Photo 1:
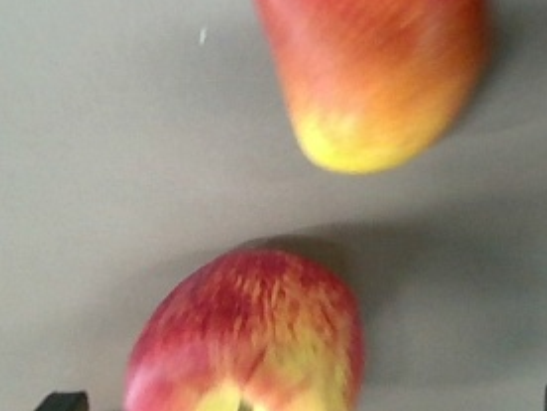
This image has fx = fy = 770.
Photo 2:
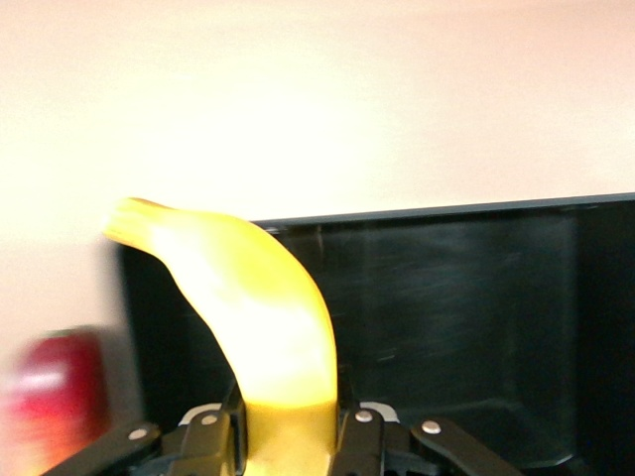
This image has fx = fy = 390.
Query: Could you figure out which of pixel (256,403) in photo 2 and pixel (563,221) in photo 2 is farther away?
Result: Probably pixel (563,221) in photo 2.
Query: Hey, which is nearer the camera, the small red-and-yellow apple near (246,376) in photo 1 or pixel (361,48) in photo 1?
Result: Pixel (361,48) in photo 1, it seems.
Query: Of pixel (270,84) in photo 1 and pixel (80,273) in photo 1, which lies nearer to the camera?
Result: Pixel (270,84) in photo 1 is in front.
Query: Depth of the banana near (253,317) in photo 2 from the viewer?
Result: 115 millimetres from the camera.
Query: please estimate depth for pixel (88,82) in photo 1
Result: 261 millimetres, roughly.
